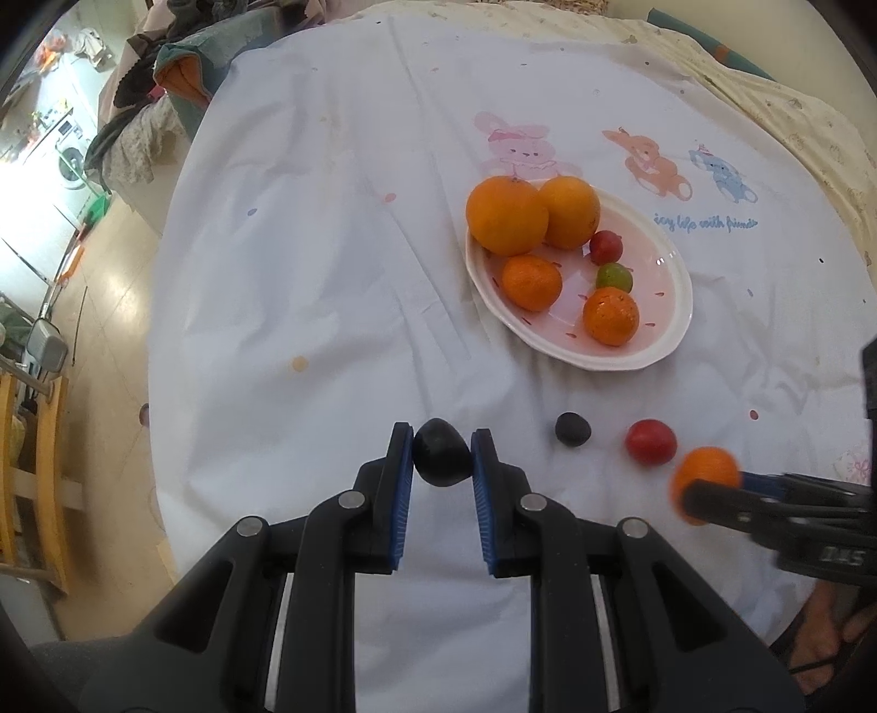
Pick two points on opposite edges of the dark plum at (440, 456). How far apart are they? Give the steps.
Physical size ≈ 2.3 cm
Opposite edges: (422, 426), (457, 483)
Size in pixels = √((457 − 422)² + (483 − 426)²) = 67 px
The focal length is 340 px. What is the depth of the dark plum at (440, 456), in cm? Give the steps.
Depth = focal length × physical size ÷ size in pixels = 340 × 2.3 ÷ 67 = 11.7 cm
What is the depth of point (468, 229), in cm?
24.8
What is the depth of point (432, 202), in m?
0.279
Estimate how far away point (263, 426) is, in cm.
18.7
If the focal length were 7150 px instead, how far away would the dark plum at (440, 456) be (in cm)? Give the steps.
Depth = focal length × physical size ÷ size in pixels = 7150 × 2.3 ÷ 67 = 245.4 cm
